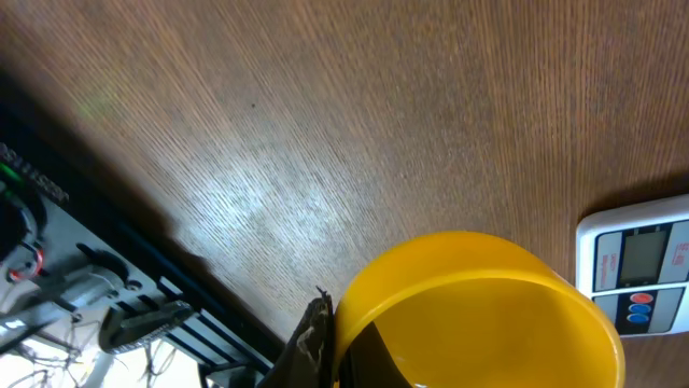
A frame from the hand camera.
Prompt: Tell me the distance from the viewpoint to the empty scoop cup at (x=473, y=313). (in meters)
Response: Around 0.103 m.

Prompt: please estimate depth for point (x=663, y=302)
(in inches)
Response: Around 10.0 in.

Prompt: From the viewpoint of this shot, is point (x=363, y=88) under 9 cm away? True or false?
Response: False.

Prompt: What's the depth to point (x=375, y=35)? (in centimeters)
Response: Around 15.2 cm.

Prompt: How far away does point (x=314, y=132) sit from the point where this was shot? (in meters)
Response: Around 0.183 m.

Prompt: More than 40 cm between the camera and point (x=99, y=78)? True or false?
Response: False.

